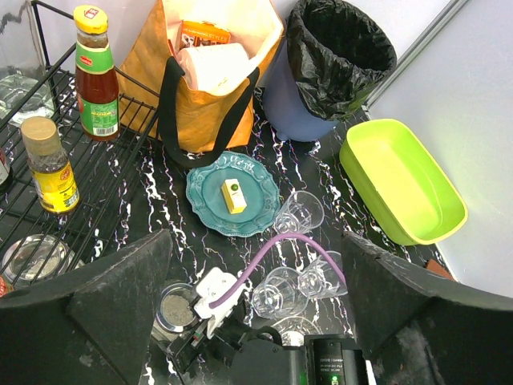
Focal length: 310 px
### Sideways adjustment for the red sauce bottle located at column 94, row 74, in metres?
0.197 metres left

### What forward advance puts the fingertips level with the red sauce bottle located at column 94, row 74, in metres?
0.272 metres

